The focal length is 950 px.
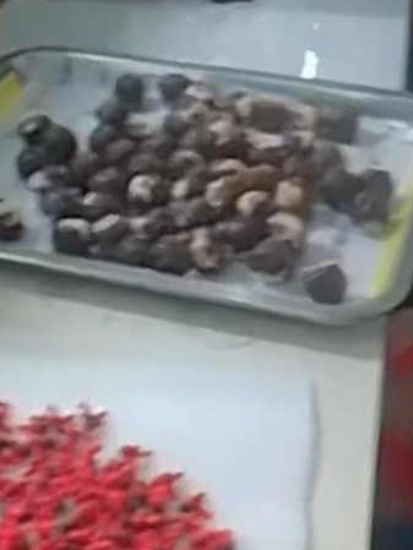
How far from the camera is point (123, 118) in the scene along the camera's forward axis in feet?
2.242

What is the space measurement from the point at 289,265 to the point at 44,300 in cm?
14.2

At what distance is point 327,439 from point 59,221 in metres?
0.223

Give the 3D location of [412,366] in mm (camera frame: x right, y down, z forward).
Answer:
(337, 149, 1531)

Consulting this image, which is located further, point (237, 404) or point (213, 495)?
point (237, 404)

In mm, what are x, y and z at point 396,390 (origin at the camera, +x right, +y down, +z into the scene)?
(313, 189, 1539)

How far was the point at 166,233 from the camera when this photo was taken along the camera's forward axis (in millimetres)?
569

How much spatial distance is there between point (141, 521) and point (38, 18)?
1.886 feet

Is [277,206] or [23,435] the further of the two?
[277,206]

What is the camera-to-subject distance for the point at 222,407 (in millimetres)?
477

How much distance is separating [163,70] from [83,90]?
0.064m

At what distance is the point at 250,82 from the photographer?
0.732 meters

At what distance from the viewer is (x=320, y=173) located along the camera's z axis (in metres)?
0.610

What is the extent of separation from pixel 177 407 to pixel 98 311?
0.092 metres

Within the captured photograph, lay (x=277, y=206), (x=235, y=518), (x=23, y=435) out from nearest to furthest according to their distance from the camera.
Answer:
(x=235, y=518) < (x=23, y=435) < (x=277, y=206)

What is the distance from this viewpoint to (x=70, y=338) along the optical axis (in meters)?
0.532

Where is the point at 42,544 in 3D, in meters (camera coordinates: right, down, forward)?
(-0.070, 0.115, 0.398)

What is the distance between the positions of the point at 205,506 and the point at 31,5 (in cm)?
59.6

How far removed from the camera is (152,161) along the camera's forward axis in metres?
0.635

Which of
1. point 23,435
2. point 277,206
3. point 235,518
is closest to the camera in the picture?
point 235,518

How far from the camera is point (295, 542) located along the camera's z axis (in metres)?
0.405

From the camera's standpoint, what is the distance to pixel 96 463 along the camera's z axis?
0.435m
